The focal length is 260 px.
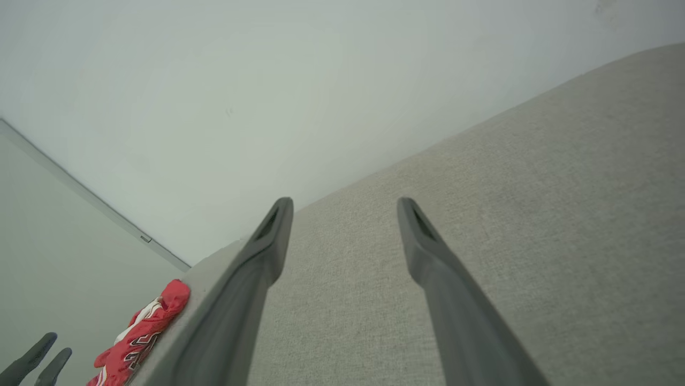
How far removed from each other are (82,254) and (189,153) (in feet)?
1.666

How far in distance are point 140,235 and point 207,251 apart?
254 millimetres

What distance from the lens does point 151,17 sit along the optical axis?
55.7 centimetres

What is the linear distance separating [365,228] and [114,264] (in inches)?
38.37

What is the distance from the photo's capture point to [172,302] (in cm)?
48.4

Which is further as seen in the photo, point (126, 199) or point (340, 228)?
point (126, 199)

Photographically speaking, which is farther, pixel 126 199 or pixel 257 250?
pixel 126 199

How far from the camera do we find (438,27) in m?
0.494

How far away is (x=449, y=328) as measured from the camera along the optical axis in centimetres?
6.4

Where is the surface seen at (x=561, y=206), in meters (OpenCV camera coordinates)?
(0.187, 0.015, 0.214)

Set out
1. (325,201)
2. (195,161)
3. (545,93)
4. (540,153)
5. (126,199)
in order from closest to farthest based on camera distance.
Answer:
(540,153), (545,93), (325,201), (195,161), (126,199)

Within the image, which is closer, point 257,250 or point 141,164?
point 257,250

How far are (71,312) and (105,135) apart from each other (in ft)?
1.744

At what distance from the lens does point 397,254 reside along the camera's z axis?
277mm

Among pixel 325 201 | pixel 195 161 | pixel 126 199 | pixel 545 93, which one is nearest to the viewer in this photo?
pixel 545 93

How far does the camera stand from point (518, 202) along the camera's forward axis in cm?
24.2

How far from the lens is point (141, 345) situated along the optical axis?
0.432m

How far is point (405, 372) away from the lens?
19.0 centimetres

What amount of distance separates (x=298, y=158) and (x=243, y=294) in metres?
0.640

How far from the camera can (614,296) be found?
0.152 metres

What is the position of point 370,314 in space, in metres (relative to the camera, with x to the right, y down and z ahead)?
(0.028, 0.118, 0.243)

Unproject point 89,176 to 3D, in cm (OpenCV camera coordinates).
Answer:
(-84.8, -4.0, 84.8)

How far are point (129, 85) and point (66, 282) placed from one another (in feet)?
2.049
